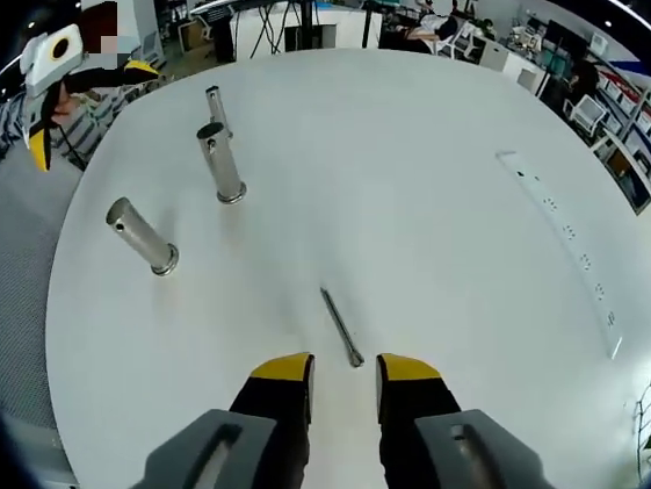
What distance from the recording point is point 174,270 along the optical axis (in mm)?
155

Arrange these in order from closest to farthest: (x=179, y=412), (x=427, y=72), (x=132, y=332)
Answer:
(x=179, y=412) → (x=132, y=332) → (x=427, y=72)

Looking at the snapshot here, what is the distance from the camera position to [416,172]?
0.210 meters

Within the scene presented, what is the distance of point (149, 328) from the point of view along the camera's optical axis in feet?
0.432

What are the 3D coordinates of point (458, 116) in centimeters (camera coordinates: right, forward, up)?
(19.1, 28.3, 18.6)

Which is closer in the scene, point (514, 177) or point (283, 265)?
point (283, 265)

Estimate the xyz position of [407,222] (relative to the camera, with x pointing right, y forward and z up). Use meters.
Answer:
(0.063, 0.179, 0.017)

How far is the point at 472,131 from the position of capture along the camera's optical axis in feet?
0.864

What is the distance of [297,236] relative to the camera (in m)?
0.171

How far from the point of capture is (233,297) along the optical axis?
14.7 centimetres

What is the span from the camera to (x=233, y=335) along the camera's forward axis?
13.5 centimetres

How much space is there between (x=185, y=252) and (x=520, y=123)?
55.2cm

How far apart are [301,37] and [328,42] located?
1.280 metres

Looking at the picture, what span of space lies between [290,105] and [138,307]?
0.274m

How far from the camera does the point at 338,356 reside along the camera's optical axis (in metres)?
0.130

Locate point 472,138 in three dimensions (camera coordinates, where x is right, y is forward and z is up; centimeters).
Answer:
(18.7, 25.3, 13.6)

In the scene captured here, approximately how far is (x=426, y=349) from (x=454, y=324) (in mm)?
26

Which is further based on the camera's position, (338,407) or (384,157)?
(384,157)

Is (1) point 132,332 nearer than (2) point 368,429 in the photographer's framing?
No

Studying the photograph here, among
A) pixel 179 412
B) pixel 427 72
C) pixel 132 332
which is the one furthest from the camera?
pixel 427 72

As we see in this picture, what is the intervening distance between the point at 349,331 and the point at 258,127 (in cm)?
22.8

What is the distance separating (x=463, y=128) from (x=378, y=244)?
0.236 metres

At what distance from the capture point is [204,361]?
12.4 cm
